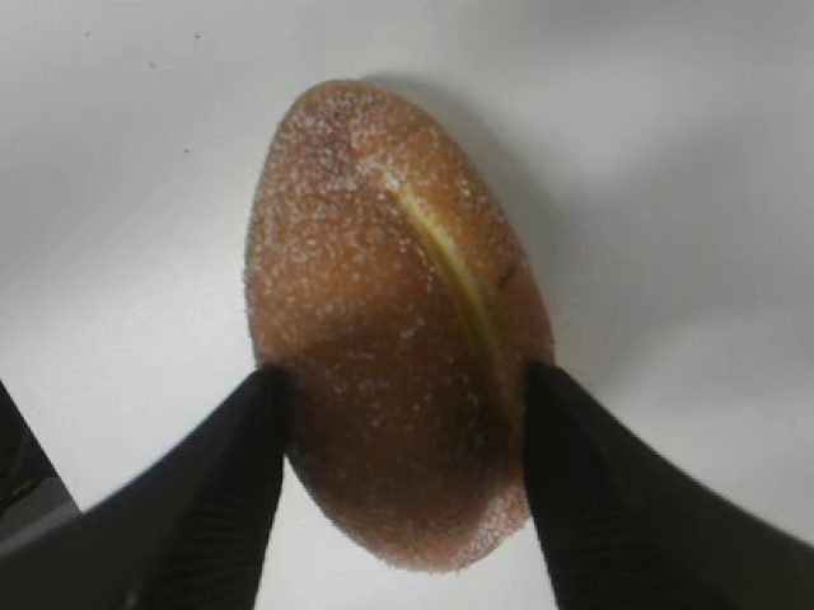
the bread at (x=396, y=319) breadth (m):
0.052
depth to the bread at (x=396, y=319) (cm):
11.1
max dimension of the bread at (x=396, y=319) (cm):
10.1
